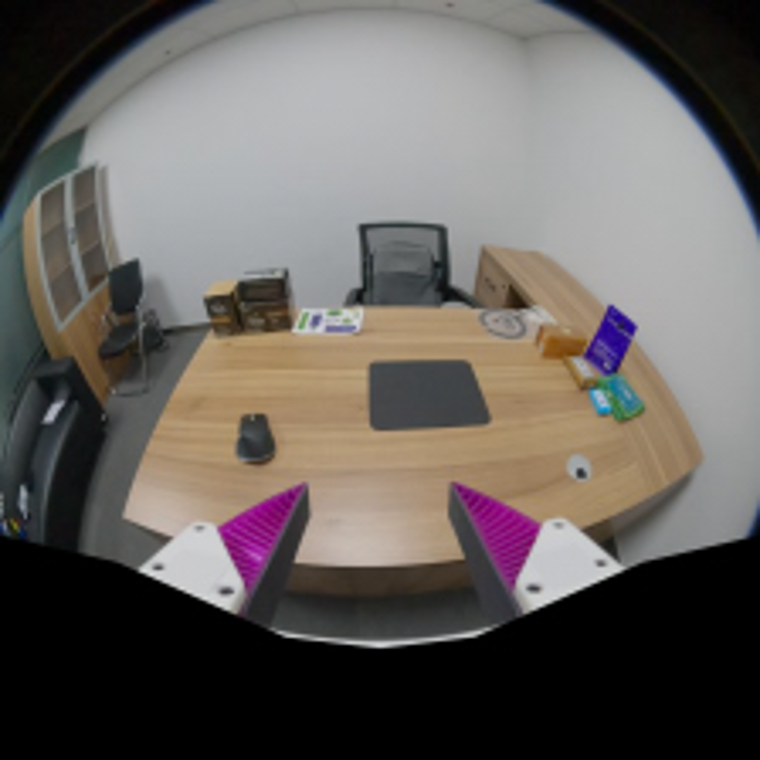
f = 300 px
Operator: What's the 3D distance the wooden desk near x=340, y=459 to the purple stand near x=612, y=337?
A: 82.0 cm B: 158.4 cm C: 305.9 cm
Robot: A
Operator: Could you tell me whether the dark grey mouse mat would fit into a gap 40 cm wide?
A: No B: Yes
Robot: B
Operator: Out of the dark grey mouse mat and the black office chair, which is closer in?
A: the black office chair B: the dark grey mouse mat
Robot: B
